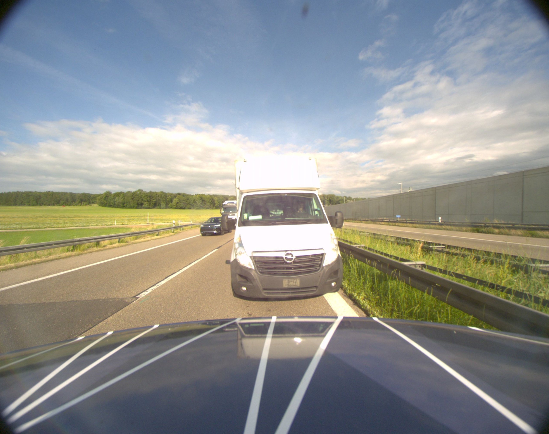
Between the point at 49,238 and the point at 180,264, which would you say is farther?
the point at 49,238

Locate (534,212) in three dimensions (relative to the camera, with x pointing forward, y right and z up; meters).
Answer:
(18.37, 24.37, 0.41)

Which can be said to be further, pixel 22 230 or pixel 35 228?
pixel 35 228

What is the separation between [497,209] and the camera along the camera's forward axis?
843 inches

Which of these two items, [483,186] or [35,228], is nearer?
[483,186]

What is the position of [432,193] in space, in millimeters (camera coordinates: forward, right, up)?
(30059, 24152, 3547)

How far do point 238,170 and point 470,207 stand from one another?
31657 mm

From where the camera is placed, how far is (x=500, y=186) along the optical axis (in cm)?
2109

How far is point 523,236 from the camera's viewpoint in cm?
1434

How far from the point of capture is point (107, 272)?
652 centimetres

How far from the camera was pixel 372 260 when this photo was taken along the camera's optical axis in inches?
178

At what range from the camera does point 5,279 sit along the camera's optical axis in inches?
241

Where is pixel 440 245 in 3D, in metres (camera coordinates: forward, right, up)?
(10.62, 9.03, -1.53)

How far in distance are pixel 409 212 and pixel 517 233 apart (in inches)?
842

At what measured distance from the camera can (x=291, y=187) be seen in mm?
4306

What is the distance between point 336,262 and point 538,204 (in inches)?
1092

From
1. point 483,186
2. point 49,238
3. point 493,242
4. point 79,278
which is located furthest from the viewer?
point 49,238

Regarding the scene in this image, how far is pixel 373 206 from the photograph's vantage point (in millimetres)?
47325

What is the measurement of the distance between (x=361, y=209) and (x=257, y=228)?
55702 mm

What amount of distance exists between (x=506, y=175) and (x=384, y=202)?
2206 centimetres

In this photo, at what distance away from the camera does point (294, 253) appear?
10.0 ft

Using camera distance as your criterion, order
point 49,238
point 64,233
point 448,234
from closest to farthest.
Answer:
1. point 448,234
2. point 49,238
3. point 64,233

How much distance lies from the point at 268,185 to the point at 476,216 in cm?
3114
